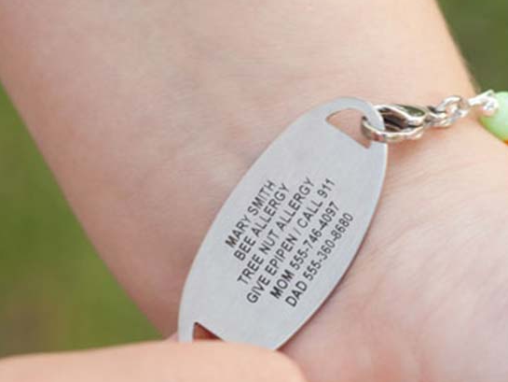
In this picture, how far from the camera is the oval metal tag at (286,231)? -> 28.5 cm
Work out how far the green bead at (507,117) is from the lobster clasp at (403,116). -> 2.0 cm
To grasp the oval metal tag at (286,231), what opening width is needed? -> 1.9 cm
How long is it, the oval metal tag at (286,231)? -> 4.1 cm
